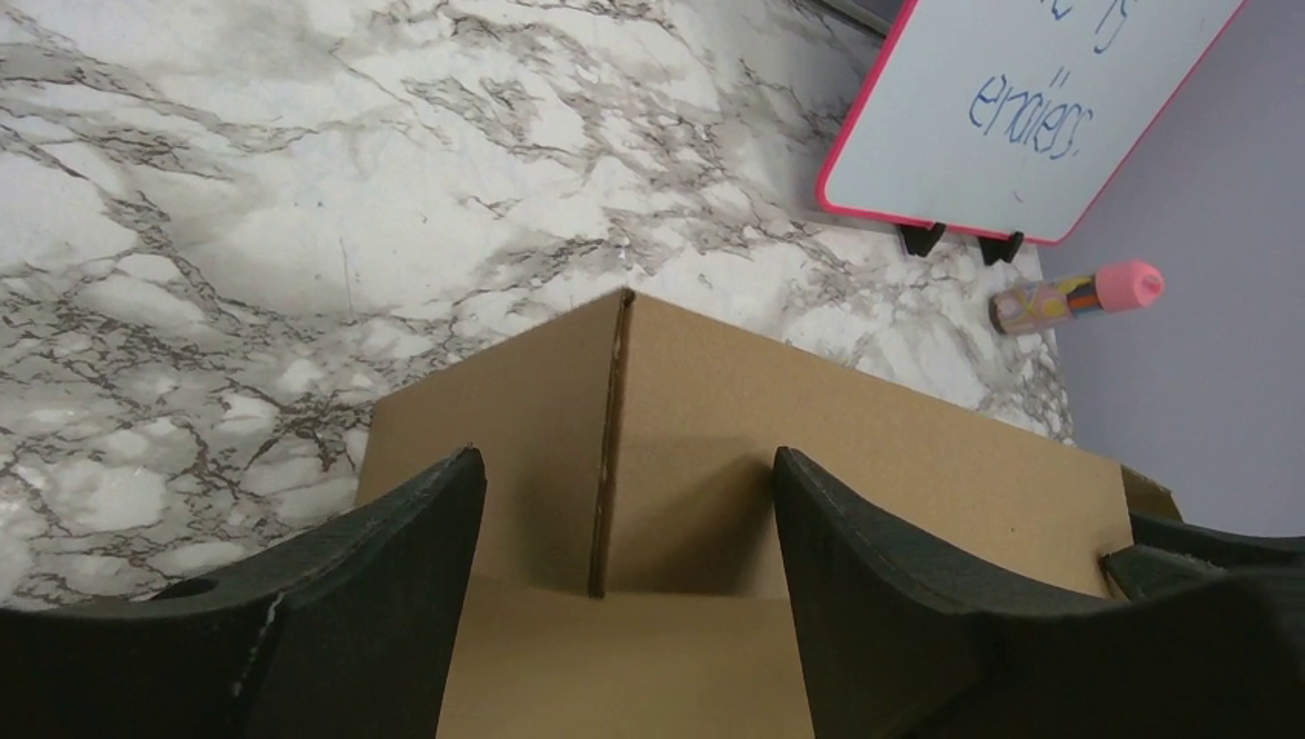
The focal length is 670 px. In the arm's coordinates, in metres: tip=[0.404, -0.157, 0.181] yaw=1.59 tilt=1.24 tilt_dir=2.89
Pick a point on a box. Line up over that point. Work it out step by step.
Box: at (627, 411)
Spot straight below the gripper: (626, 461)
Gap right in the picture ≈ -0.012 m
Gap up in the picture ≈ 0.006 m
Picture right, in the arm's axes = (cos(yaw), sin(yaw)) = (cos(1.59), sin(1.59)) = (-0.019, 1.000)
Picture up, in the arm's axes = (-sin(yaw), cos(yaw)) = (-1.000, -0.019)
Move = gap right · picture right + gap up · picture up = -0.012 · (-0.019, 1.000) + 0.006 · (-1.000, -0.019) = (-0.006, -0.012) m
Goal = tip + move = (0.404, -0.157) + (-0.006, -0.012) = (0.398, -0.169) m
Distance to move = √((-0.006)² + (-0.012)²) = 0.013 m
Lined up before the move (within 0.02 m)? 0.013 < 0.02, so yes
